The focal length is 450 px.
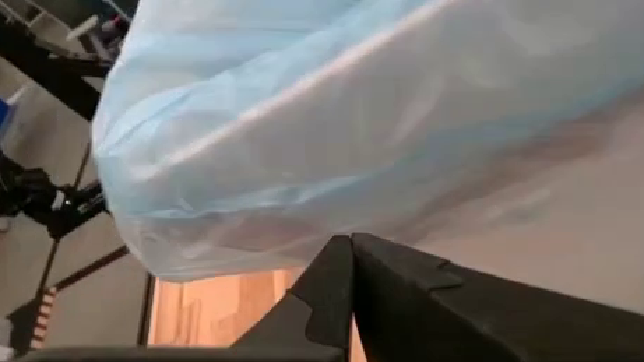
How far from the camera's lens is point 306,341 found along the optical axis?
0.06m

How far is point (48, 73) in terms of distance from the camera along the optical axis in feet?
1.90

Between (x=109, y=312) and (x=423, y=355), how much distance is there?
7.403 feet

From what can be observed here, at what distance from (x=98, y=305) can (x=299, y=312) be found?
7.695 feet

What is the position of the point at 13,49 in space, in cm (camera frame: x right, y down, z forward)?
(-38.8, -16.5, 54.6)

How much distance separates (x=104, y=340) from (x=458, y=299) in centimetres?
219.9

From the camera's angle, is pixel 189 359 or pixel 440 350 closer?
pixel 189 359

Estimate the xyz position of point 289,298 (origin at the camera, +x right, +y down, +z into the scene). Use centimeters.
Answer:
(-0.5, 1.9, 7.4)

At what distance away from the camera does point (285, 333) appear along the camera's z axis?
0.06 meters

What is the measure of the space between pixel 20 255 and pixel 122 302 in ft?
4.91

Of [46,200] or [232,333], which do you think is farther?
[46,200]

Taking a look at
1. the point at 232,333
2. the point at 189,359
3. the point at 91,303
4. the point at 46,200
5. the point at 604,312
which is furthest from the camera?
the point at 91,303

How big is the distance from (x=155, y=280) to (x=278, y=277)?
20.8 cm

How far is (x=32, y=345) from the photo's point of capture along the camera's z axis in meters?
2.15

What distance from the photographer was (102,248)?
2413mm

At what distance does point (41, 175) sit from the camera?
0.76m

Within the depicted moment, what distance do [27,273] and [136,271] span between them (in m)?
1.19

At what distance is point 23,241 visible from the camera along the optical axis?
10.134ft

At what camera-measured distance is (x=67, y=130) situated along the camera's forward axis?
376.9 centimetres

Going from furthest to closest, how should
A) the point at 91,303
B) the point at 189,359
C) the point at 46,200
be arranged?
the point at 91,303 → the point at 46,200 → the point at 189,359

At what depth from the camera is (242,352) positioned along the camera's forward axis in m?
0.04

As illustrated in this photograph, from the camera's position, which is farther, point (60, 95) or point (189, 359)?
point (60, 95)

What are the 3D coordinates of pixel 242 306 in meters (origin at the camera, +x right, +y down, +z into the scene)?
(-0.085, 0.134, 0.481)
